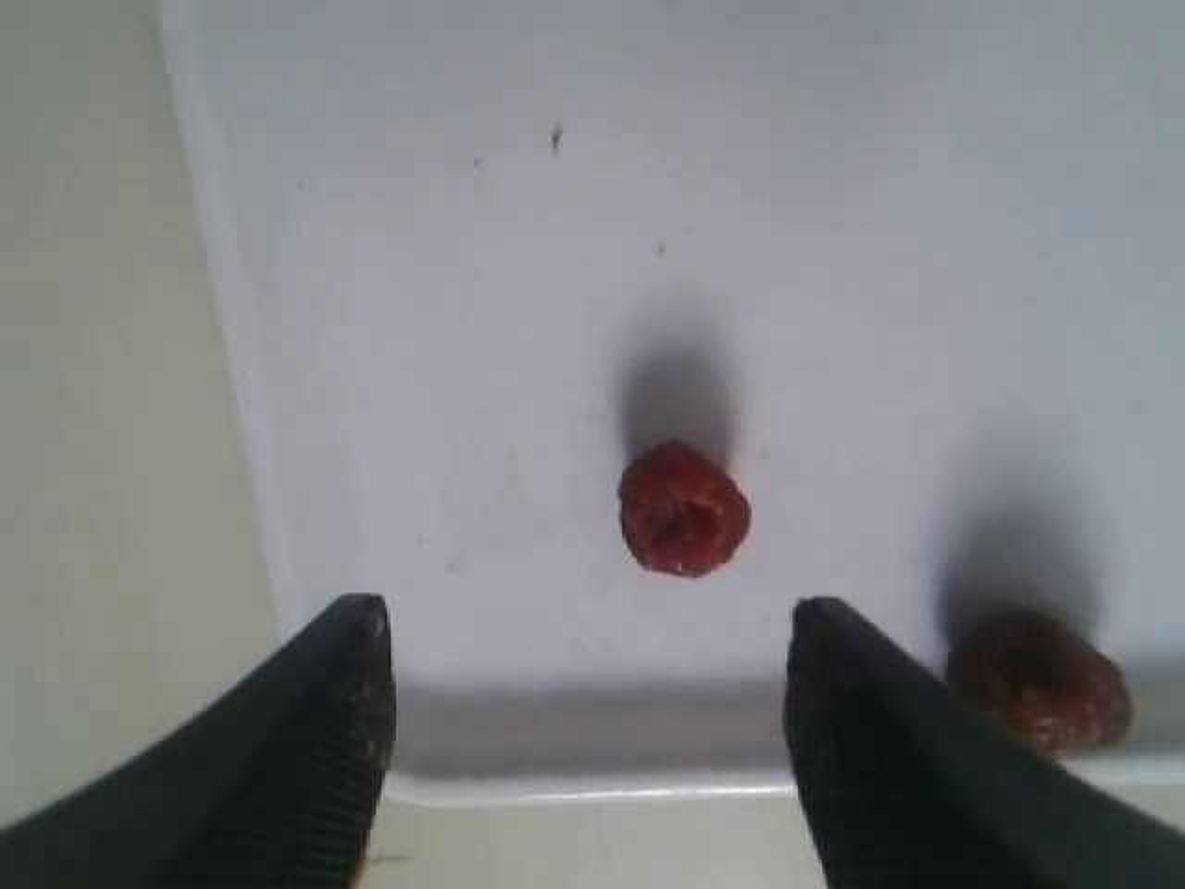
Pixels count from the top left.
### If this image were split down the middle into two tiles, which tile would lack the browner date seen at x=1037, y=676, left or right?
Left

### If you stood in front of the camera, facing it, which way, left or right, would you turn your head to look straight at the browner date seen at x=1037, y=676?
Left

